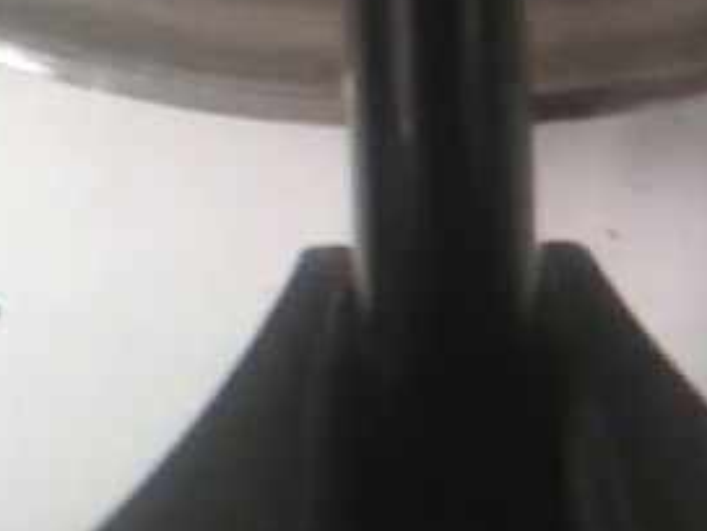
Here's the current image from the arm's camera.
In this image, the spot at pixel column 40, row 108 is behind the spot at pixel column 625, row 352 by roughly 6.2 centimeters.
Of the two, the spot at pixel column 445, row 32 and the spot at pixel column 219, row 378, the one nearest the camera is the spot at pixel column 445, row 32.
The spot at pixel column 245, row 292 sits 16.9 centimeters from the camera.
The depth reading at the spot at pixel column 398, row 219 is 9.9 centimeters.
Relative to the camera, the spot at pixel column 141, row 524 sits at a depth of 8.8 centimeters.
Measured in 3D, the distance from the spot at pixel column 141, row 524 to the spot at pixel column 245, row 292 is 8.3 centimeters.
